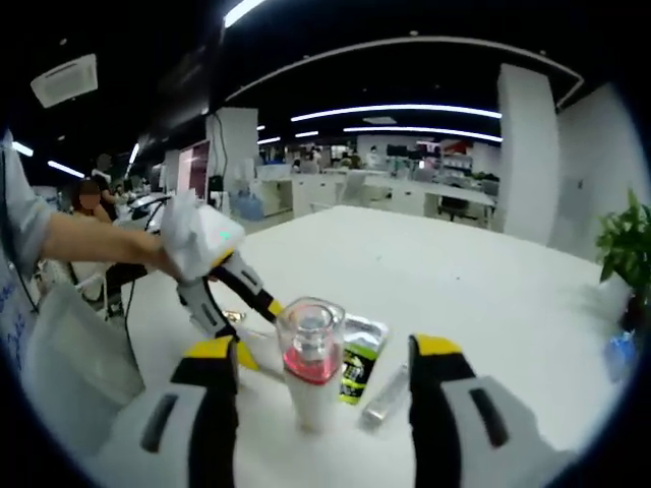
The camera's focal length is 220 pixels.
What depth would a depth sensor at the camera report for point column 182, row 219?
The camera is 0.15 metres from point column 182, row 219.
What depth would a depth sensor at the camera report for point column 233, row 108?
The camera is 3.83 metres from point column 233, row 108.
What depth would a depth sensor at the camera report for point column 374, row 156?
The camera is 4.74 metres from point column 374, row 156.
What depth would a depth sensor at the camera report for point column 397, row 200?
The camera is 2.28 metres from point column 397, row 200.
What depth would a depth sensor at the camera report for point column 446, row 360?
The camera is 0.07 metres from point column 446, row 360.
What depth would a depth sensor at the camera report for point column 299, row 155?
The camera is 5.16 metres from point column 299, row 155.
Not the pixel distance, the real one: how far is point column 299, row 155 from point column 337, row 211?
They're about 4.63 metres apart.
